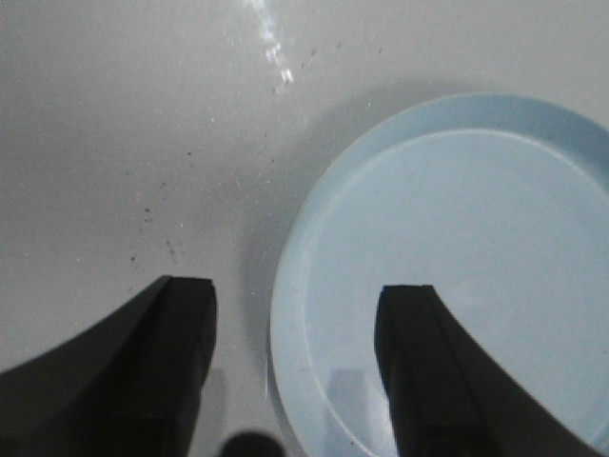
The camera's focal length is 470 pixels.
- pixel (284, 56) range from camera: 20 centimetres
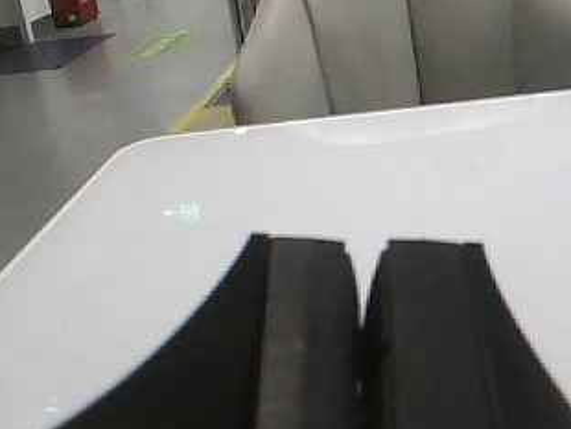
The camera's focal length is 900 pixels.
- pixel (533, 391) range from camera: 9 centimetres
